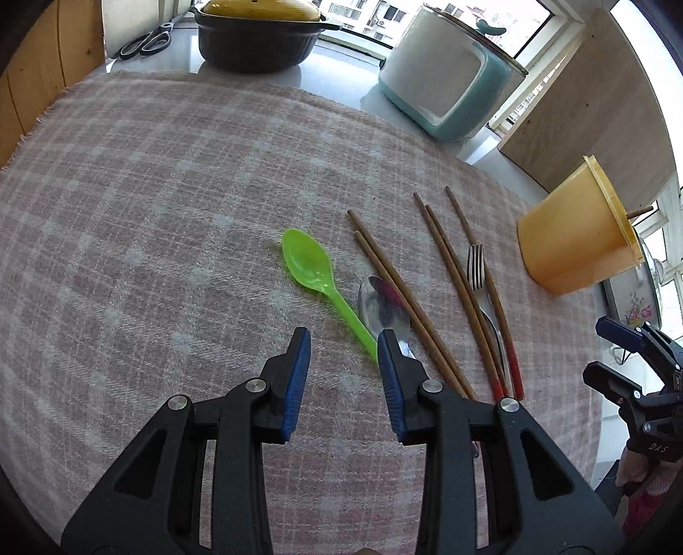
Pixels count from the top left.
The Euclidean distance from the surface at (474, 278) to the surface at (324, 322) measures 5.3 in.
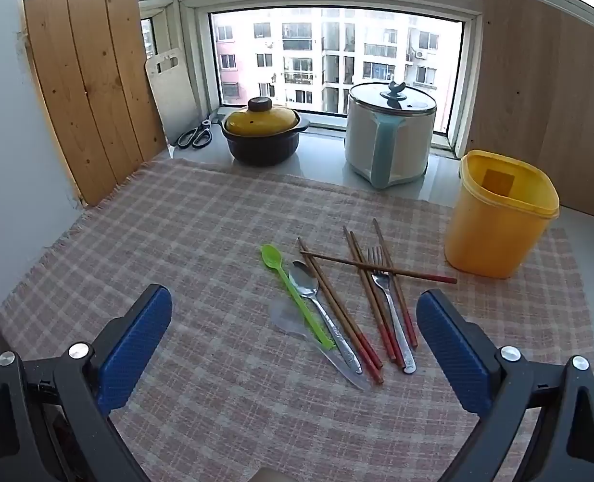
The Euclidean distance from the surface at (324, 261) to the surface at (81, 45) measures 22.7 in.
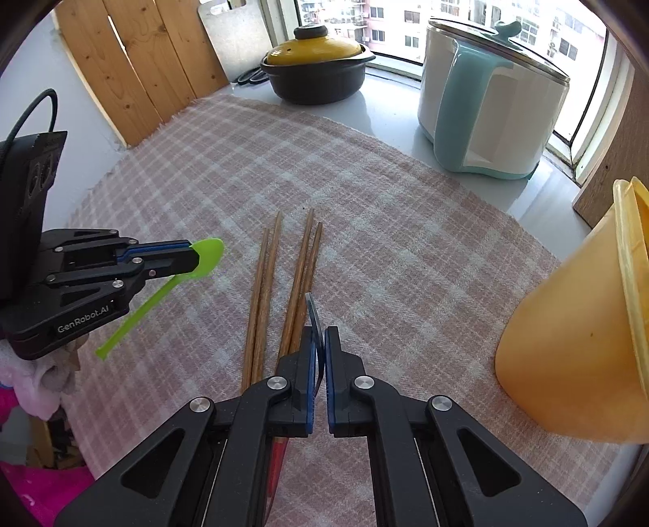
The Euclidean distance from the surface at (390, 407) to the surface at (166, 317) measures 8.1 in.
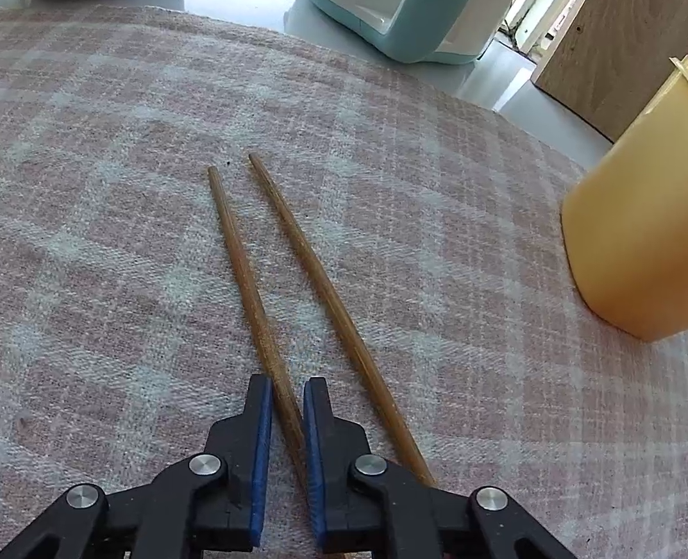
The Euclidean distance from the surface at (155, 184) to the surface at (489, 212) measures 6.6 in.
